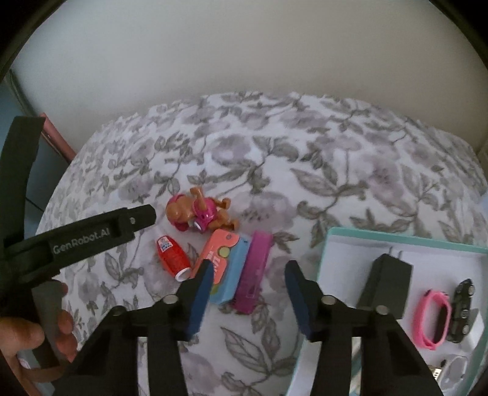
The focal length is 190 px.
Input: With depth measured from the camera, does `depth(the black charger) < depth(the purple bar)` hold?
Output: Yes.
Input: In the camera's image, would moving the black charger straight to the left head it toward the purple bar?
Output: Yes.
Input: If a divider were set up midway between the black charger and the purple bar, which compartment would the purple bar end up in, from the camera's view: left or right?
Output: Left.
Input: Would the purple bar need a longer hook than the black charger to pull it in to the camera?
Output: Yes.
